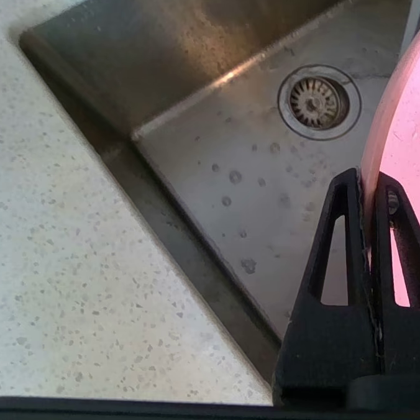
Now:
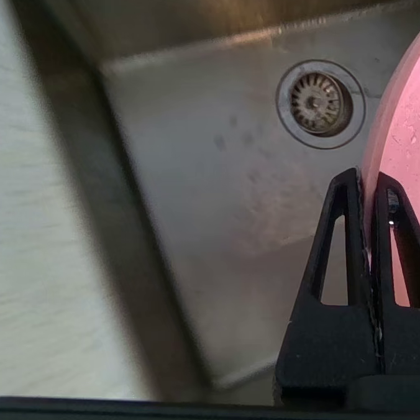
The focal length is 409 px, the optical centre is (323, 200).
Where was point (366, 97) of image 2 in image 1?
[357, 83]
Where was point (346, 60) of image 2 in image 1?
[329, 58]
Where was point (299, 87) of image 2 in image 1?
[295, 95]
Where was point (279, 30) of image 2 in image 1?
[262, 55]
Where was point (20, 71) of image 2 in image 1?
[68, 130]
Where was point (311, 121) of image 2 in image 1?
[316, 120]
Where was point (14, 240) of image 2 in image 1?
[97, 250]
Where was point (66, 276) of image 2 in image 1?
[142, 267]
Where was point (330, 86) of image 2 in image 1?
[322, 85]
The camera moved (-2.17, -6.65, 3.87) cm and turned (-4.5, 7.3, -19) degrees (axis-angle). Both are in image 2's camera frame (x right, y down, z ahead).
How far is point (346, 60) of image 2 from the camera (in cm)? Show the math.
Match in image 1: (329, 58)
Lens distortion: small
With the camera's turn undone = (329, 58) rotated by (4.5, -7.3, 19) degrees = (330, 23)
Disparity in y = 23 - 60 = -37 px
Pixels from centre = 23 - 200 = -177 px
Depth = (focal length * move down - pixels from centre * move ahead) / disparity = (409 * (-6.65) - (-177) * 3.87) / (-37) = (-2719.85 - (-684.99)) / (-37) = -2034.86 / (-37) = 55.0 cm
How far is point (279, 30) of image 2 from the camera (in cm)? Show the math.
Match in image 1: (262, 55)
Lens distortion: small
With the camera's turn undone = (262, 55) rotated by (4.5, -7.3, 19) degrees = (265, -7)
Disparity in y = -7 - 30 = -37 px
Pixels from centre = -7 - 200 = -207 px
Depth = (focal length * move down - pixels from centre * move ahead) / disparity = (409 * (-6.65) - (-207) * 3.87) / (-37) = (-2719.85 - (-801.09)) / (-37) = -1918.76 / (-37) = 51.9 cm
